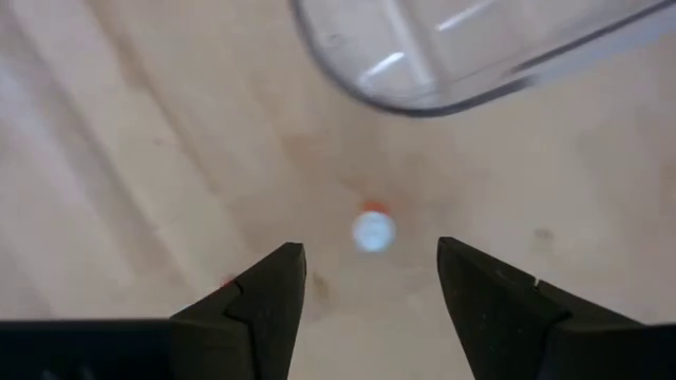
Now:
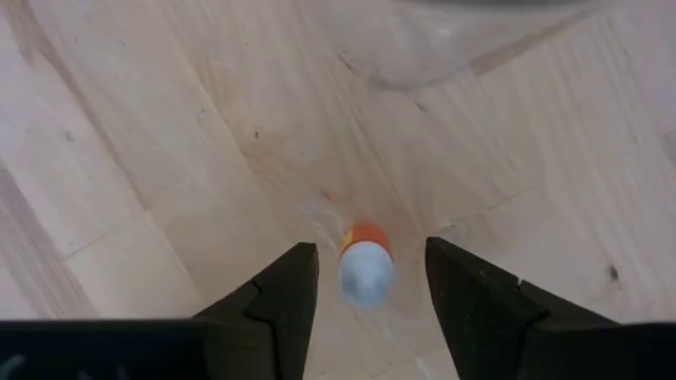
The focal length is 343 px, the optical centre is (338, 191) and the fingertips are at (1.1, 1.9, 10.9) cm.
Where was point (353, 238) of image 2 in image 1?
[364, 209]
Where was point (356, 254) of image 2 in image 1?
[366, 220]
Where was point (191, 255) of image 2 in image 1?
[247, 225]
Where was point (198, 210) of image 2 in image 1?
[252, 193]
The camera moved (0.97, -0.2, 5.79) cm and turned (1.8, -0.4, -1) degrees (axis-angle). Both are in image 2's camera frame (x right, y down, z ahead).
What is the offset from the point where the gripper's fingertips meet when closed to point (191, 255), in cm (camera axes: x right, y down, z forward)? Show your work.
In image 1: (247, 225)
Lens distortion: small
Without the rotation = (247, 225) rotated by (-1.8, 0.4, 1) degrees = (249, 234)
Shift in x = 249 - 191 = 58 px
Pixels from centre = 249 - 338 = -89 px
Depth = (focal length · move right - pixels from centre · move ahead) / shift = (343 · 0.97 - (-89) · 5.79) / 58 = (332.71 - (-515.31)) / 58 = 848.02 / 58 = 14.6 cm
Right of the camera = (x - centre x) · depth / focal length = (191 - 338) · 14.6 / 343 = -6.3 cm
Down from the camera = (y - centre y) · depth / focal length = (255 - 191) · 14.6 / 343 = 2.7 cm
Offset = (right, down, depth) - fingertips = (-6.3, 2.7, 14.6) - (1.1, 1.9, 10.9) = (-7.4, 0.8, 3.7) cm
Would closing now pinch that exact spot? no
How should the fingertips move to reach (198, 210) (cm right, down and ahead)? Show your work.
In image 1: (252, 193)
Lens distortion: small
Without the rotation = (252, 193) rotated by (-1.8, 0.4, 1) degrees = (254, 202)
Shift in x = 254 - 198 = 56 px
Pixels from centre = 254 - 338 = -84 px
Depth = (focal length · move right - pixels from centre · move ahead) / shift = (343 · 0.97 - (-84) · 5.79) / 56 = (332.71 - (-486.36)) / 56 = 819.07 / 56 = 14.6 cm
Right of the camera = (x - centre x) · depth / focal length = (198 - 338) · 14.6 / 343 = -6.0 cm
Down from the camera = (y - centre y) · depth / focal length = (210 - 191) · 14.6 / 343 = 0.8 cm
Offset = (right, down, depth) - fingertips = (-6.0, 0.8, 14.6) - (1.1, 1.9, 10.9) = (-7.1, -1.1, 3.7) cm
Would closing now pinch that exact spot? no
